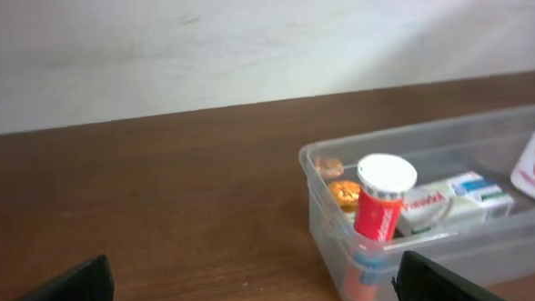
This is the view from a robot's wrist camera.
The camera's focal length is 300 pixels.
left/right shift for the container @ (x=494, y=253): right: 18.1 centimetres
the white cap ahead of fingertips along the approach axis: 9.1 centimetres
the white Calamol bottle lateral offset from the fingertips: right: 30.8 centimetres
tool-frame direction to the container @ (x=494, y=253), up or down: down
